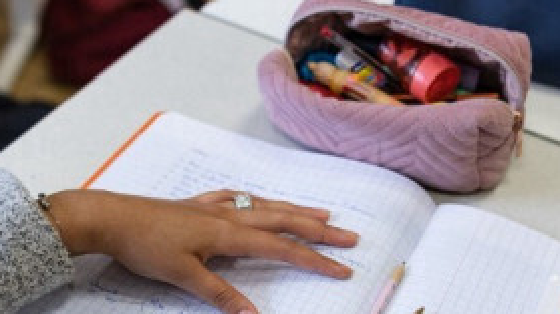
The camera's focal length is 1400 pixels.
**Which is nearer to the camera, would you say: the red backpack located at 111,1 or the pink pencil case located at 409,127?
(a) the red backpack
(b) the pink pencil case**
b

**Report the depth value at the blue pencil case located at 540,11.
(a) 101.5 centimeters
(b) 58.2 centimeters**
a

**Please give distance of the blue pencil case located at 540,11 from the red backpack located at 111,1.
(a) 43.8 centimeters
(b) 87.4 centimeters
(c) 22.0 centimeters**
b

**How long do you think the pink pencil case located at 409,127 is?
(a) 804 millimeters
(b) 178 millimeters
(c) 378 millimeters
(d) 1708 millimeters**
b

